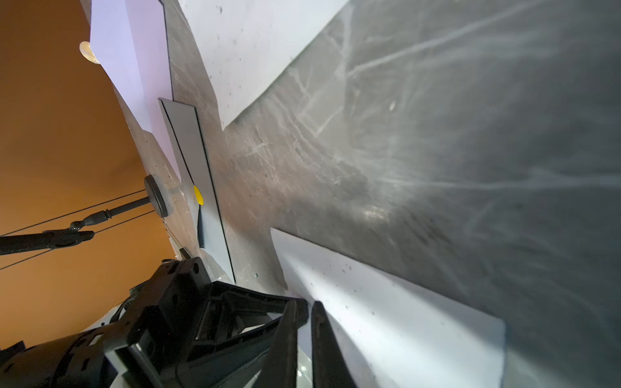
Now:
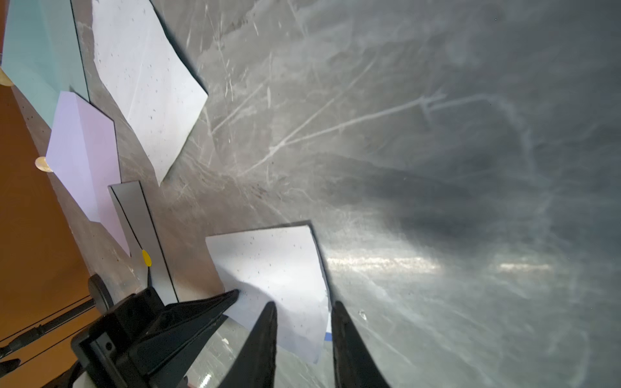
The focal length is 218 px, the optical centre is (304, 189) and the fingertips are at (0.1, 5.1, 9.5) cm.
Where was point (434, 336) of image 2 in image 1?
out of view
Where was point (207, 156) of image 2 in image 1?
[319, 116]
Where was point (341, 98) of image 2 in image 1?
out of view
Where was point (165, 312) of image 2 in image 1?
[216, 298]
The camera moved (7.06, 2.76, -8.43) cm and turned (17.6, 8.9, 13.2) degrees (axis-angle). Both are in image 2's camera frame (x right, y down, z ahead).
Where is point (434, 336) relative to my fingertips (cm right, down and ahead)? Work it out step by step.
Match in image 1: out of view, so can't triangulate
Estimated depth ≈ 11.9 cm
Right of the camera ≈ 7.2 cm
Down from the camera ≈ 7.5 cm
Offset = (right, down, depth) - fingertips = (7.2, 7.5, 11.9) - (0.1, 5.1, 9.5) = (7.1, 2.4, 2.4) cm
Between the fingers? no
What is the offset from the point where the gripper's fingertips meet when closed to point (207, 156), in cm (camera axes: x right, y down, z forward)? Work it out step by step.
Match in image 1: (319, 116)
Lens distortion: small
Corrected for the turn = (319, 116) rotated by (-17.6, -8.9, -13.2) degrees = (276, 187)
Shift in x = 276 - 207 = 69 px
Pixels from centre = 276 - 304 = -28 px
Depth = (focal length · move right - pixels from centre · move ahead) / shift = (218 · 7.06 - (-28) · (-8.43)) / 69 = (1539.08 - 236.04) / 69 = 1303.04 / 69 = 18.9 cm
Right of the camera ≈ -8.4 cm
Down from the camera ≈ -2.6 cm
Offset = (right, down, depth) - fingertips = (-8.4, -2.6, 18.9) - (0.1, 5.1, 9.5) = (-8.5, -7.7, 9.4) cm
Between the fingers? no
